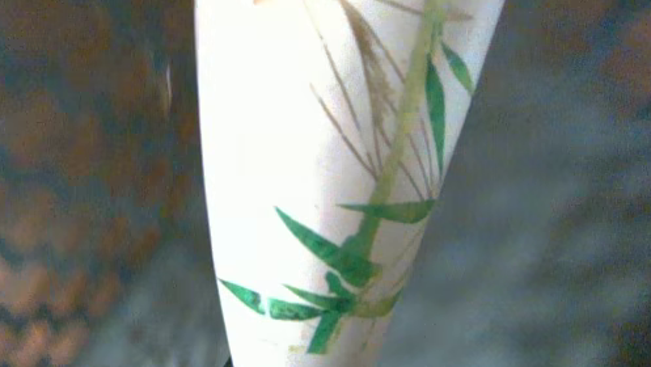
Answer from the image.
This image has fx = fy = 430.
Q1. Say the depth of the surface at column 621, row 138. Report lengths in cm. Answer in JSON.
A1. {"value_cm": 20.4}

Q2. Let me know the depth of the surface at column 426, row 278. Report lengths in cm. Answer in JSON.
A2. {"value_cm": 21.6}

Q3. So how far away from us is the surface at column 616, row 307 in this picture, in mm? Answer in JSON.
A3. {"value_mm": 194}

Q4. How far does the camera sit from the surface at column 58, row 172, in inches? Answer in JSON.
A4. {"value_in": 6.3}

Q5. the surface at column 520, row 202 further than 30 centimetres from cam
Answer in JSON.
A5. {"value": false}

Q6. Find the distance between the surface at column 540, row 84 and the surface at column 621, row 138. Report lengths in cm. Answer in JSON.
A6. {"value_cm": 4.3}

